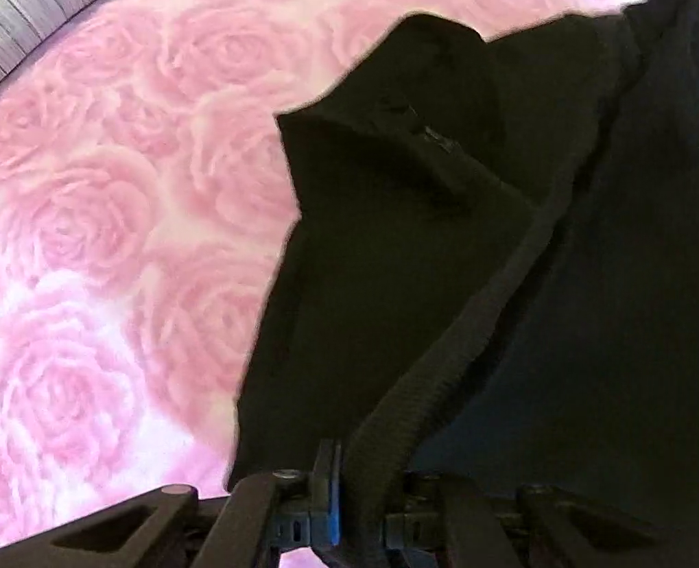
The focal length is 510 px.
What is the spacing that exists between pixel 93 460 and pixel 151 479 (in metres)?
0.042

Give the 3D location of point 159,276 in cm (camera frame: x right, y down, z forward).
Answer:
(-12.0, -0.6, 31.1)

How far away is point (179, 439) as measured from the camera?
0.907 feet

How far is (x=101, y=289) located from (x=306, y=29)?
26.2 cm

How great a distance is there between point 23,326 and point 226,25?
292mm

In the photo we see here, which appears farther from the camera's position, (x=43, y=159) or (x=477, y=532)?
(x=43, y=159)

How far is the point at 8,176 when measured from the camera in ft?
1.127

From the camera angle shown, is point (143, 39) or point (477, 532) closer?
point (477, 532)

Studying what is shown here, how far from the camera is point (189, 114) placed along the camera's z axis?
1.184 ft

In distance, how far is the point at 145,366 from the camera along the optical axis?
0.956 feet

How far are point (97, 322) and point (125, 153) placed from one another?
0.129 meters

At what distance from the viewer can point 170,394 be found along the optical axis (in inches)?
11.24

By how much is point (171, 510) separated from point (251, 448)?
184 mm

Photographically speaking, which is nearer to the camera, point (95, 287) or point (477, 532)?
point (477, 532)

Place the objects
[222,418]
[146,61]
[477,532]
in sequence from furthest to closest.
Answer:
[146,61], [222,418], [477,532]

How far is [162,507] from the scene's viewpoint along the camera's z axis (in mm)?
83

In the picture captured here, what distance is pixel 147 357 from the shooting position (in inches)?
11.54

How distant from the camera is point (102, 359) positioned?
0.294m

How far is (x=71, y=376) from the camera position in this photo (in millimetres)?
291

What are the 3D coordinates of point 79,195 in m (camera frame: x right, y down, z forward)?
(-0.197, -0.069, 0.335)

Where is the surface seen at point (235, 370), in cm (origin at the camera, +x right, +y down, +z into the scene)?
(-6.6, 4.9, 29.0)

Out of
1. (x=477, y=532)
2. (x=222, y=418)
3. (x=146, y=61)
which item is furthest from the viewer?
(x=146, y=61)

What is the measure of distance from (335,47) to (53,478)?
0.372 meters
